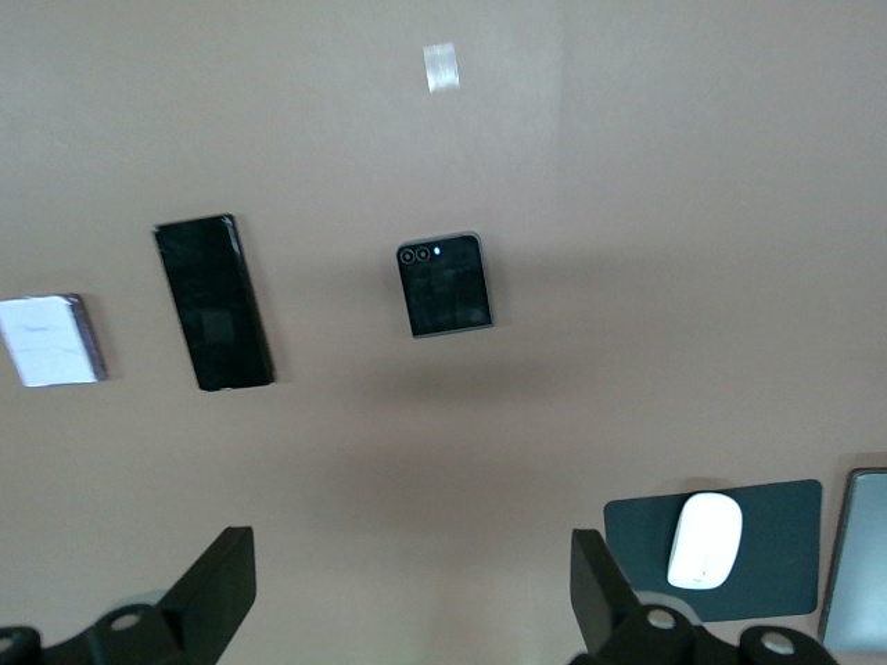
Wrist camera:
Q1. If you push the white mouse toward the centre of the photo, on which side of it are you, right or left?
A1. Right

Q2. If the camera pans left, will the white mouse drift toward the middle of the frame?
A2. No

